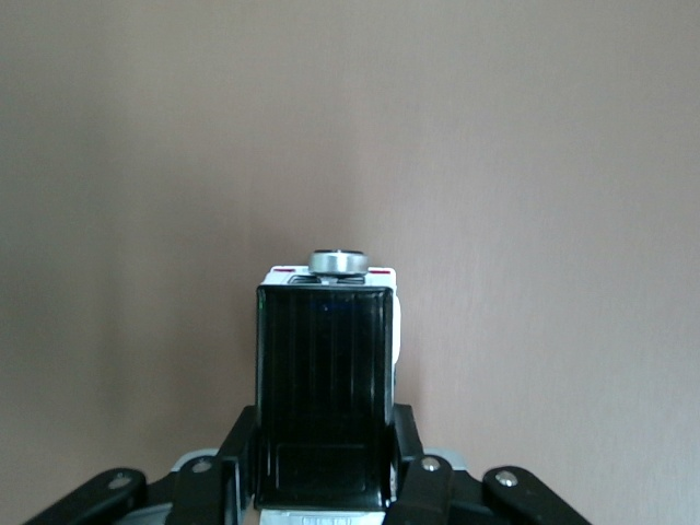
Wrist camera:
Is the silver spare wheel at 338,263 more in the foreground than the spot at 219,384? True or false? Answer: true
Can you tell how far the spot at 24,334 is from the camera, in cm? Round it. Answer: approx. 18 centimeters
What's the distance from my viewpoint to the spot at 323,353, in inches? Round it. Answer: approx. 5 inches
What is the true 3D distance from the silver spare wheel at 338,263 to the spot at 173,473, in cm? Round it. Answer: approx. 8 centimeters
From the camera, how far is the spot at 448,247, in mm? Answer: approx. 177 millimeters
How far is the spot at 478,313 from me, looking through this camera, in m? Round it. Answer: approx. 0.18 meters
